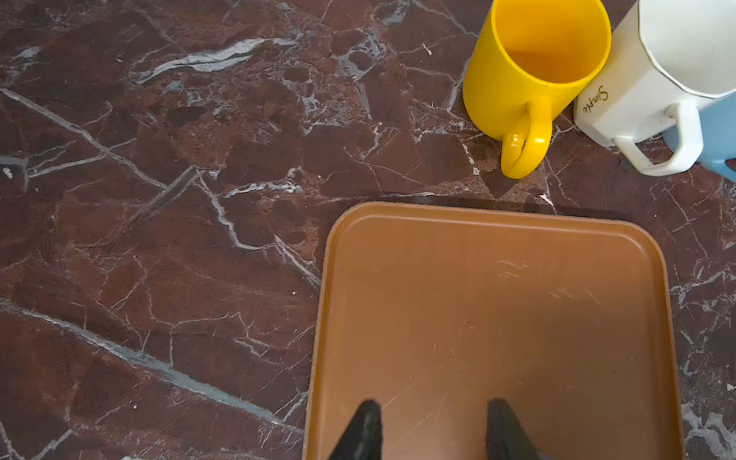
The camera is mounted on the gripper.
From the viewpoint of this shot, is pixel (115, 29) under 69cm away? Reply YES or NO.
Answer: YES
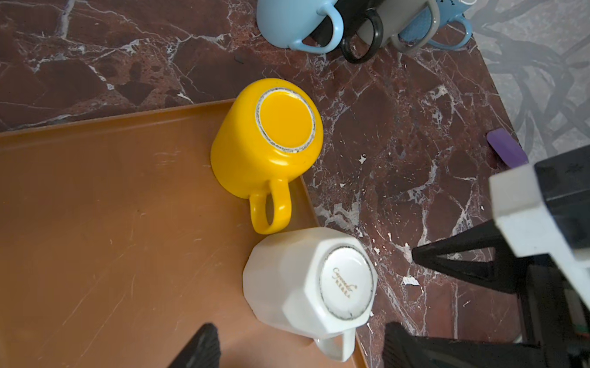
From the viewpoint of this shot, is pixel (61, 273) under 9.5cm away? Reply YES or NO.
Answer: NO
